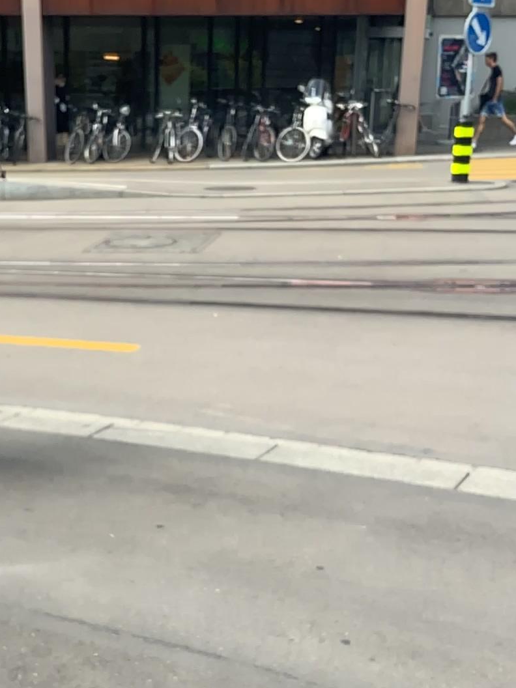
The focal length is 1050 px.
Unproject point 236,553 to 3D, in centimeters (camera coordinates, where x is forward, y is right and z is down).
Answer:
(332, -7, 67)

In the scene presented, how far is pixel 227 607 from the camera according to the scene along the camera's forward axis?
295 cm

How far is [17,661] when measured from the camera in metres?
2.63

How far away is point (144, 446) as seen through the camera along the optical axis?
14.2 ft

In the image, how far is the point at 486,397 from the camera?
484 cm

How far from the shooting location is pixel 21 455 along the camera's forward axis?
4195 mm

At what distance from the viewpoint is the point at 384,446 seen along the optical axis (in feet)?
14.4

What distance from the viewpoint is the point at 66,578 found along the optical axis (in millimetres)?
3107

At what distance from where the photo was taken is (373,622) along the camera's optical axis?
9.49 ft

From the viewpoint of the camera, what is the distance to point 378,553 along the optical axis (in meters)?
3.34

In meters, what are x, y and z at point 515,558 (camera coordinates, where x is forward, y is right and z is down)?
(3.33, 0.81, 0.68)

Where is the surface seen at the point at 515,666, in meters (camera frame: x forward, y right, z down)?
(2.68, 0.65, 0.82)
